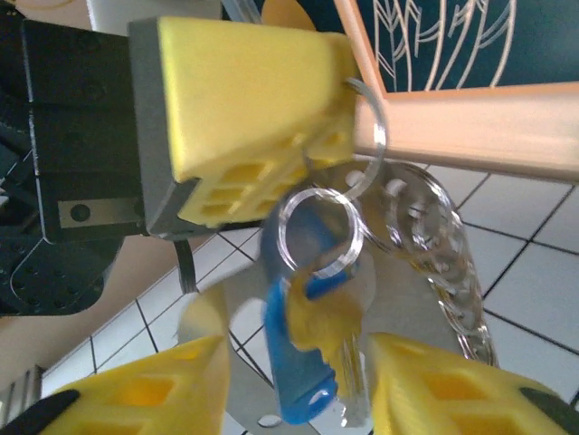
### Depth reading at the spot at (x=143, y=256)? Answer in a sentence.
The spot at (x=143, y=256) appears at a camera distance of 715 mm.

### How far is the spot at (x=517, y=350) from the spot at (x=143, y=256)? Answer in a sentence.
The direct distance between the spot at (x=517, y=350) and the spot at (x=143, y=256) works out to 640 mm.

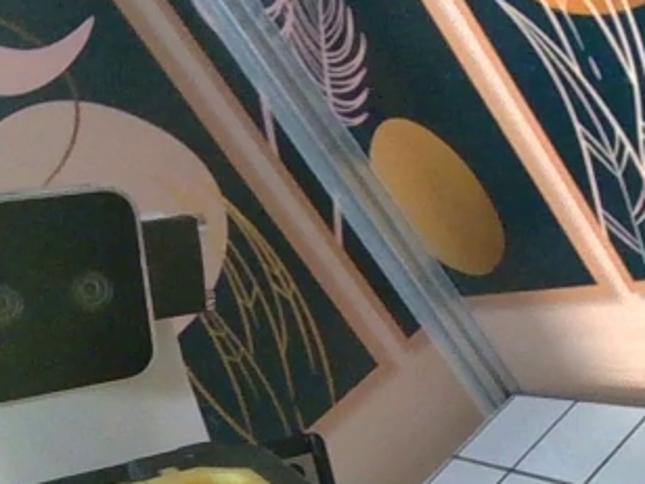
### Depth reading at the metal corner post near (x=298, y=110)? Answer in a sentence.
The metal corner post near (x=298, y=110) appears at a camera distance of 861 mm.

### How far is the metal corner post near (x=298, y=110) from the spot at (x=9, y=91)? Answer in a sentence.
The direct distance between the metal corner post near (x=298, y=110) and the spot at (x=9, y=91) works out to 273 mm.

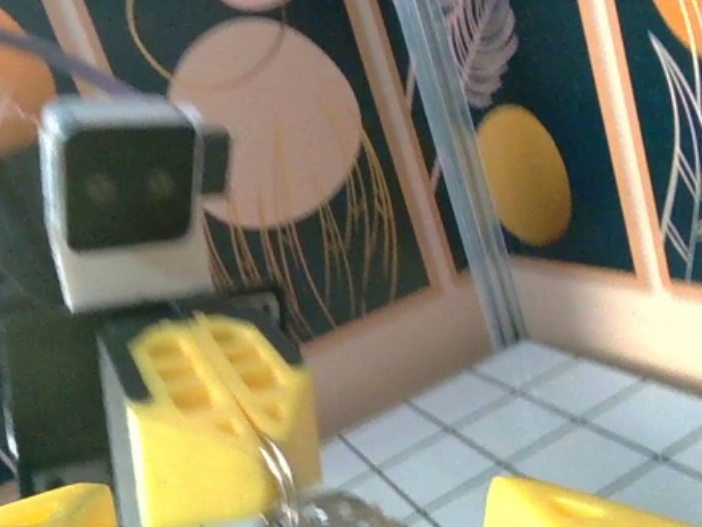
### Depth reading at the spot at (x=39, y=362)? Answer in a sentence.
The spot at (x=39, y=362) appears at a camera distance of 181 mm.

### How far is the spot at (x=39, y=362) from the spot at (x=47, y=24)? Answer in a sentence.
The direct distance between the spot at (x=39, y=362) and the spot at (x=47, y=24) works out to 624 mm.

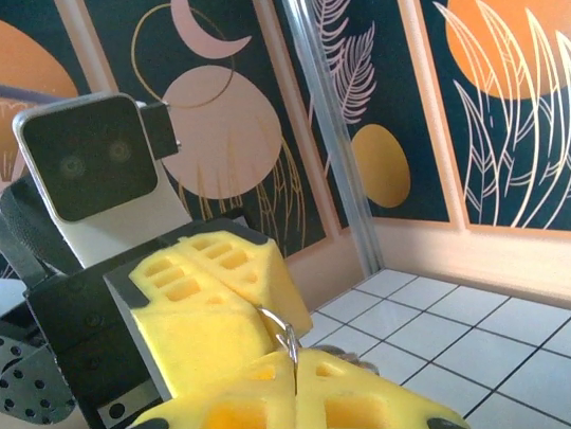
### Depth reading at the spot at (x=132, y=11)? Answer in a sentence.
The spot at (x=132, y=11) appears at a camera distance of 725 mm.

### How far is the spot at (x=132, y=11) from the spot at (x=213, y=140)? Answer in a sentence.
The direct distance between the spot at (x=132, y=11) and the spot at (x=213, y=140) works out to 258 mm.

